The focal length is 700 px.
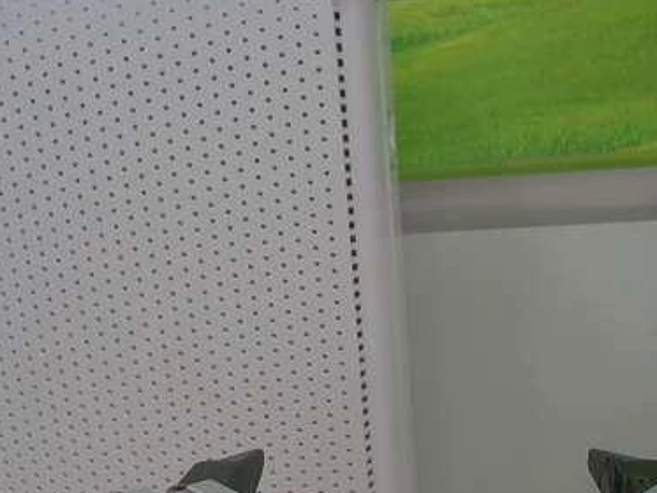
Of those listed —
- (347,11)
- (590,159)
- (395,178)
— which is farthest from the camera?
(590,159)

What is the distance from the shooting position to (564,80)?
3.477ft

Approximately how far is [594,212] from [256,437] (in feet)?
2.176

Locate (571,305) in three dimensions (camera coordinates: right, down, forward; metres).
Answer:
(0.402, 0.097, 1.108)

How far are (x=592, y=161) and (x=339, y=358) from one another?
23.65 inches

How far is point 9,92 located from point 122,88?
0.378 feet

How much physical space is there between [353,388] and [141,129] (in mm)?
329

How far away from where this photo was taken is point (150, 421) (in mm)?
750

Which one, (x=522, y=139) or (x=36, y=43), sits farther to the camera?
(x=522, y=139)

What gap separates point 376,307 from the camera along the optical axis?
0.695 m

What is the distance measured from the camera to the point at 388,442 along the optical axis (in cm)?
71.6

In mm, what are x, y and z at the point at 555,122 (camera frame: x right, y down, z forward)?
(356, -194, 1071)

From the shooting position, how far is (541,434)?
45.22 inches

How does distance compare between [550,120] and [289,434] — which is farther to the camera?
[550,120]

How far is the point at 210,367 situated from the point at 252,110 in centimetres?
26.4

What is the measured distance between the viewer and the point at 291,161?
67.9 centimetres

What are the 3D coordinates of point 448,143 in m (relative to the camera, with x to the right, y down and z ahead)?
(0.193, -0.163, 1.107)

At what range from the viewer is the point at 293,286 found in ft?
2.289

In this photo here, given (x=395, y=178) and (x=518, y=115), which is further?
(x=518, y=115)

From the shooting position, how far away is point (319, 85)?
66.4cm

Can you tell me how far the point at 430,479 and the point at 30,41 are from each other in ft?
2.999

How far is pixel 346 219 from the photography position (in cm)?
67.9

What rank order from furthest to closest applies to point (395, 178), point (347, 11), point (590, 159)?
1. point (590, 159)
2. point (395, 178)
3. point (347, 11)
